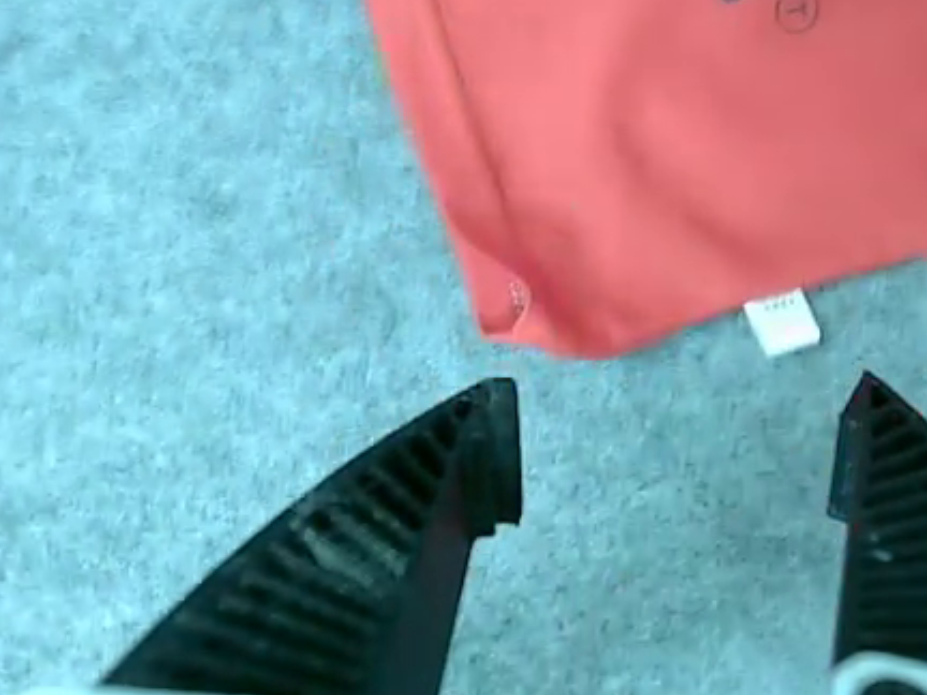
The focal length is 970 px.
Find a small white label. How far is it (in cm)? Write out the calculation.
Pixel: (782, 322)
Edges: (751, 334), (814, 313)
Apparent size = √((814 − 751)² + (334 − 313)²) = 66 px
Physical size ≈ 1.7 cm
Distance from the camera = focal length × physical size / apparent size = 970 × 1.7 / 66 = 25.0 cm
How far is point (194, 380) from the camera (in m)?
0.257
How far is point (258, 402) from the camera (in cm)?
25.9
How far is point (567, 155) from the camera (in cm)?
24.5
